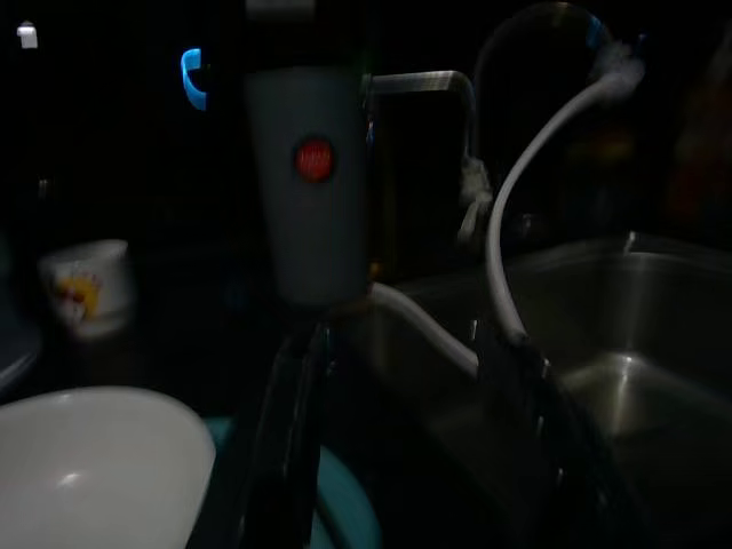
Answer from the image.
Distance of the spot at (506, 309) relative to the white bowl at pixel (92, 468)?
371 mm.

Camera distance of the white bowl at pixel (92, 468)?
247 mm.

farther from camera: the spot at (693, 132) or the spot at (79, 358)?
The spot at (693, 132).

The spot at (21, 355) is how far from the camera?
424 mm.

